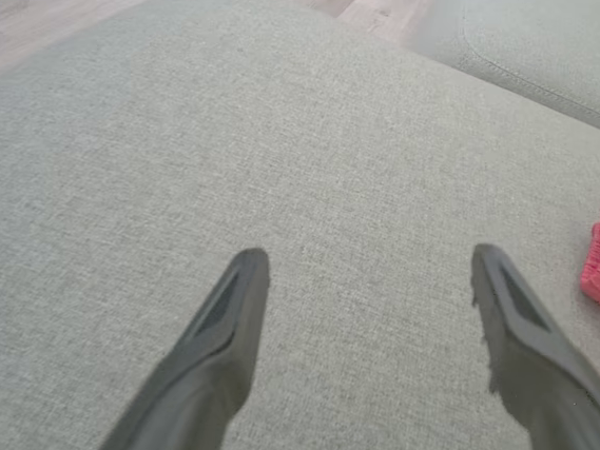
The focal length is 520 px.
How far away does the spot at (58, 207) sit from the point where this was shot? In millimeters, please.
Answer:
233
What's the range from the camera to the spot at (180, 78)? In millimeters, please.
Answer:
325
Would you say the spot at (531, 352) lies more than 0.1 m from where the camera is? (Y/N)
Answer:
N
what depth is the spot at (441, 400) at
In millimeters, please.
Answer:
204
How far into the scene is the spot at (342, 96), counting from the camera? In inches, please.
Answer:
13.9
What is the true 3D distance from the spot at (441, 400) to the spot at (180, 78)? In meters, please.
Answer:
0.239
